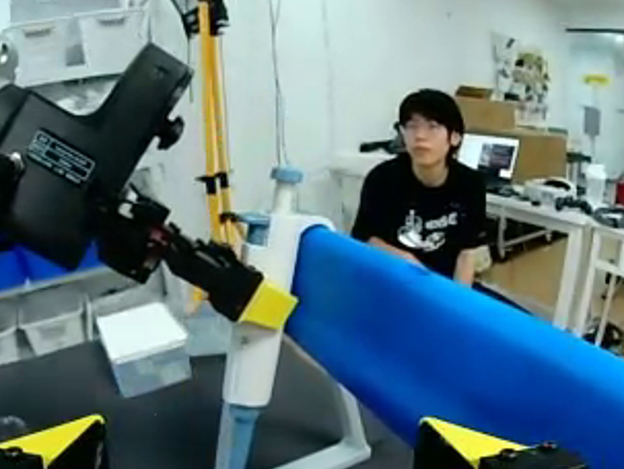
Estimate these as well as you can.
I need the actual distance from the surface at (110, 5) to the surface at (202, 280), not the on-screen one.
A) 376.2 centimeters B) 979.6 centimeters C) 607.1 centimeters D) 233.2 centimeters
Answer: D)
Tell me which of the surface at (449, 272) and the surface at (202, 280) is more distant from the lens.
A) the surface at (202, 280) B) the surface at (449, 272)
Answer: B)
Guess how far the surface at (110, 5) is from the lens.
A) 111.9 centimeters B) 321.5 centimeters C) 189.7 centimeters
Answer: C)
What is the depth value of the surface at (480, 186)?
A) 140.9 centimeters B) 25.2 centimeters C) 79.3 centimeters D) 44.7 centimeters
Answer: A)
